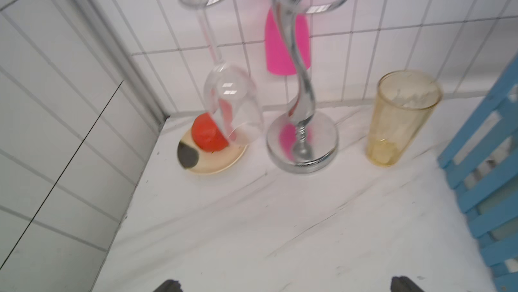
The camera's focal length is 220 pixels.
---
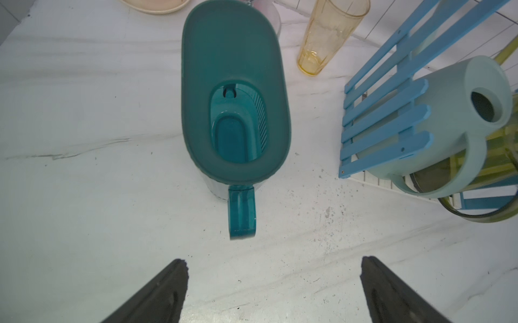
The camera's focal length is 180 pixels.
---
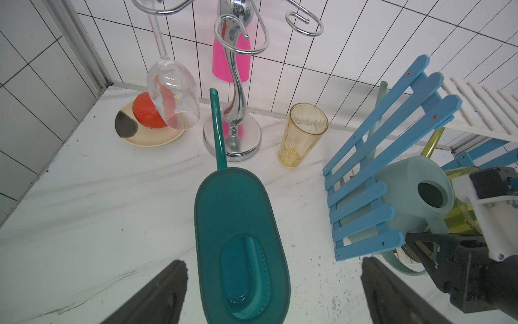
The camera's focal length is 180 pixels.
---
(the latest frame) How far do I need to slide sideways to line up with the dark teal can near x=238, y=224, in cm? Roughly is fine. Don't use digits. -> Left three centimetres
